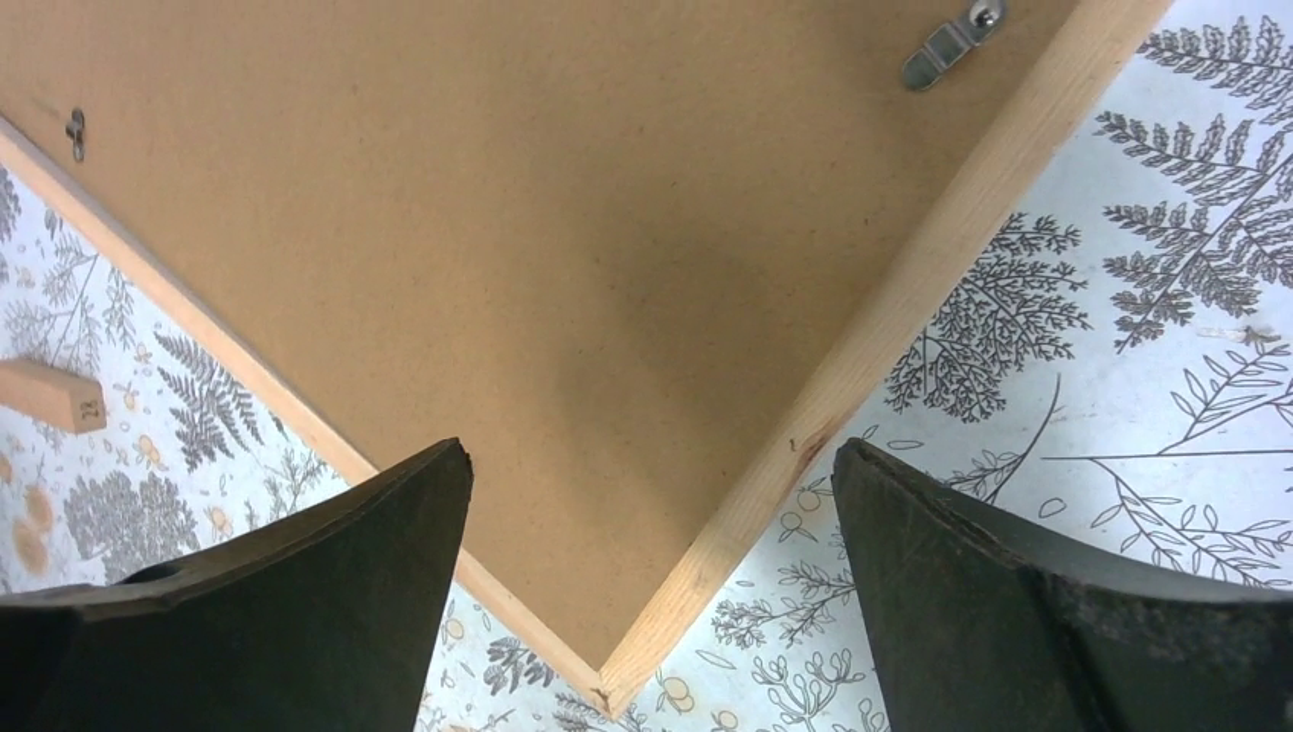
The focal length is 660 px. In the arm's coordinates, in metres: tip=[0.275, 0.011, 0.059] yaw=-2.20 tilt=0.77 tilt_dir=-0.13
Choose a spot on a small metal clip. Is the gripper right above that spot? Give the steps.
Small metal clip: at (958, 37)
Going straight down, the gripper lands at: (714, 408)
Error right in the picture ≈ 0.055 m
Error up in the picture ≈ 0.092 m
Picture right, in the arm's axes = (cos(yaw), sin(yaw)) = (cos(-2.20), sin(-2.20)) = (-0.589, -0.808)
Picture up, in the arm's axes = (-sin(yaw), cos(yaw)) = (0.808, -0.589)
Move = error right × picture right + error up × picture up = 0.055 × (-0.589, -0.808) + 0.092 × (0.808, -0.589) = (0.042, -0.099) m
Goal = tip + move = (0.275, 0.011) + (0.042, -0.099) = (0.317, -0.088) m
Length of the move = √(0.042² + (-0.099)²) = 0.108 m
Lined up (within 0.02 m)? 0.108 ≥ 0.02, so no
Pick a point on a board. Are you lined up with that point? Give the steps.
Board: at (567, 206)
Going straight down, the gripper lands at: (714, 408)
Error right in the picture ≈ -0.047 m
Error up in the picture ≈ 0.056 m
Picture right, in the arm's axes = (cos(yaw), sin(yaw)) = (cos(-2.20), sin(-2.20)) = (-0.589, -0.808)
Picture up, in the arm's axes = (-sin(yaw), cos(yaw)) = (0.808, -0.589)
Move = error right × picture right + error up × picture up = -0.047 × (-0.589, -0.808) + 0.056 × (0.808, -0.589) = (0.073, 0.005) m
Goal = tip + move = (0.275, 0.011) + (0.073, 0.005) = (0.348, 0.016) m
Length of the move = √(0.073² + 0.005²) = 0.073 m
Lined up (within 0.02 m)? 0.073 ≥ 0.02, so no
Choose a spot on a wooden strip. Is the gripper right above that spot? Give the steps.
Wooden strip: at (850, 372)
Going straight down, the gripper lands at: (714, 408)
Error right in the picture ≈ 0.036 m
Error up in the picture ≈ 0.014 m
Picture right, in the arm's axes = (cos(yaw), sin(yaw)) = (cos(-2.20), sin(-2.20)) = (-0.589, -0.808)
Picture up, in the arm's axes = (-sin(yaw), cos(yaw)) = (0.808, -0.589)
Move = error right × picture right + error up × picture up = 0.036 × (-0.589, -0.808) + 0.014 × (0.808, -0.589) = (-0.010, -0.037) m
Goal = tip + move = (0.275, 0.011) + (-0.010, -0.037) = (0.265, -0.026) m
Length of the move = √((-0.010)² + (-0.037)²) = 0.038 m
Lined up (within 0.02 m)? 0.038 ≥ 0.02, so no
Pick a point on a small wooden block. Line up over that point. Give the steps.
Small wooden block: at (46, 392)
Going straight down, the gripper lands at: (714, 408)
Error right in the picture ≈ -0.370 m
Error up in the picture ≈ -0.032 m (as if seen from straight overhead; perspective puts the point's pixel above the landing spot)
Picture right, in the arm's axes = (cos(yaw), sin(yaw)) = (cos(-2.20), sin(-2.20)) = (-0.589, -0.808)
Picture up, in the arm's axes = (-sin(yaw), cos(yaw)) = (0.808, -0.589)
Move = error right × picture right + error up × picture up = -0.370 × (-0.589, -0.808) + (-0.032) × (0.808, -0.589) = (0.192, 0.318) m
Goal = tip + move = (0.275, 0.011) + (0.192, 0.318) = (0.467, 0.329) m
Length of the move = √(0.192² + 0.318²) = 0.371 m
Already lined up (within 0.02 m)? 0.371 ≥ 0.02, so no
